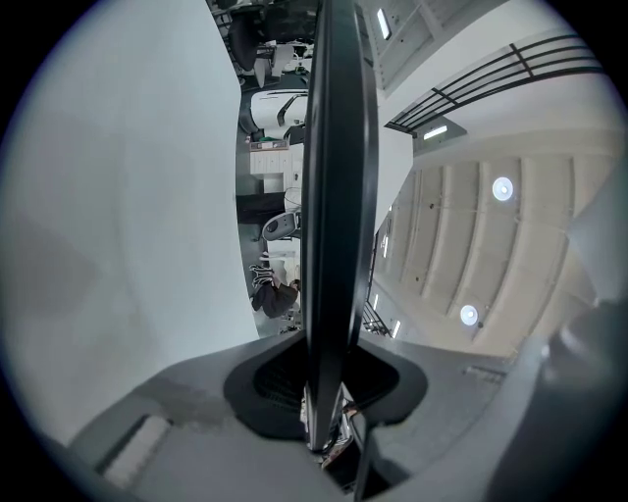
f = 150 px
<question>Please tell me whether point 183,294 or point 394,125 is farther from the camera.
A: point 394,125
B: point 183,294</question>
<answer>A</answer>
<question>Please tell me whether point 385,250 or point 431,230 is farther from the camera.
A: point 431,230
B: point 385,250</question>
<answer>B</answer>
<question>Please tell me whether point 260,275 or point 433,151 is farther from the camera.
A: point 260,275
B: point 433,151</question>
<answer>B</answer>
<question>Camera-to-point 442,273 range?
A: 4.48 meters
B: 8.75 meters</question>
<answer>A</answer>
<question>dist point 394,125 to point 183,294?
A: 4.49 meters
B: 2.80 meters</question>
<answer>A</answer>
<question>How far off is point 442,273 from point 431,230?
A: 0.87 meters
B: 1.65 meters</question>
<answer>B</answer>
